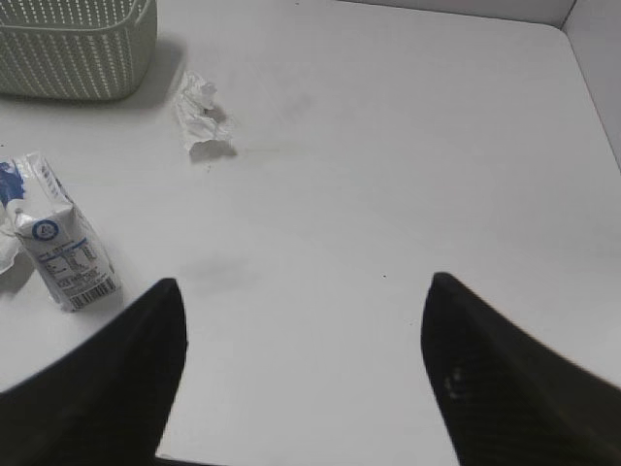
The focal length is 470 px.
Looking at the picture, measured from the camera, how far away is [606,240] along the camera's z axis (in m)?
0.431

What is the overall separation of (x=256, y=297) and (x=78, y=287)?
0.419 feet

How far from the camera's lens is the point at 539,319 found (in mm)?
378

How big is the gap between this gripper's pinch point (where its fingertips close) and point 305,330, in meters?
0.248

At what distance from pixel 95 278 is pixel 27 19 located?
15.71 inches

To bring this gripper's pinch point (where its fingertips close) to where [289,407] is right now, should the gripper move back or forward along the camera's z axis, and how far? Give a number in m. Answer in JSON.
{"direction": "forward", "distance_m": 0.205}

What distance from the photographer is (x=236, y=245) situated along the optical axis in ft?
1.332

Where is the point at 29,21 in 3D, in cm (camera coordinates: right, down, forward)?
(-33.6, -23.0, 56.9)

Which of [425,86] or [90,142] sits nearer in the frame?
[90,142]

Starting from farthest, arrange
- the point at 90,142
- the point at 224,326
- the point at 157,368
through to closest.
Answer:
the point at 90,142 → the point at 224,326 → the point at 157,368

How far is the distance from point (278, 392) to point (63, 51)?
1.192ft

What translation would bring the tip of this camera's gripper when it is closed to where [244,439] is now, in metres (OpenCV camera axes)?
(-0.043, 0.120, 0.191)

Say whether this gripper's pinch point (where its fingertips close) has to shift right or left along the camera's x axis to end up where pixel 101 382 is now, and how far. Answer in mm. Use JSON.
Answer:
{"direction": "left", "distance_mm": 32}

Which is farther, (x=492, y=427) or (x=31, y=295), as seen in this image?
(x=31, y=295)

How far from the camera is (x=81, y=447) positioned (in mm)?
68

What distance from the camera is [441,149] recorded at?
49.2cm

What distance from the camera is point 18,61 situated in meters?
0.458

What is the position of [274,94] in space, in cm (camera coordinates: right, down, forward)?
(-4.3, -13.5, 53.4)

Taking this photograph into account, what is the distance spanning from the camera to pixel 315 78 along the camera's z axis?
0.556 metres

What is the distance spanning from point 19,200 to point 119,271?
11.0 cm

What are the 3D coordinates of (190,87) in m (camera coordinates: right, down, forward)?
(-0.124, -0.130, 0.487)

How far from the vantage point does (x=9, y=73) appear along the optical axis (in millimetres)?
472

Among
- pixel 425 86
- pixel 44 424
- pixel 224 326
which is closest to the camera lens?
pixel 44 424

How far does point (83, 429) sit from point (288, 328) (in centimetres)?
29.8

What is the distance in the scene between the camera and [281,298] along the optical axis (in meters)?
0.377

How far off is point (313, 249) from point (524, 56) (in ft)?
1.321

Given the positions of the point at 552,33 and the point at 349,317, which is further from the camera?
the point at 552,33
